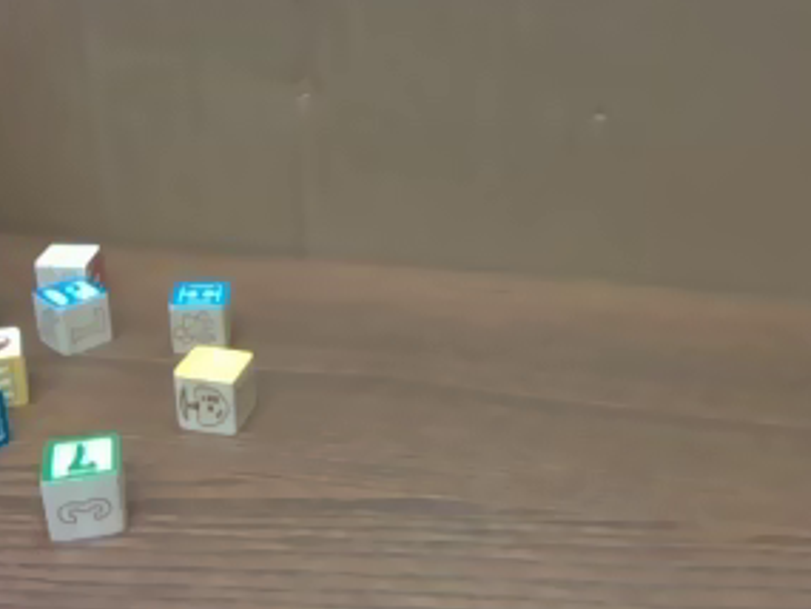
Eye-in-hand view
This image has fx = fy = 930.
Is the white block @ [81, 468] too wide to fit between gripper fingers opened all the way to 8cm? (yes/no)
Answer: No.
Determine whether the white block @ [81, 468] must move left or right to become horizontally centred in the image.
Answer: right
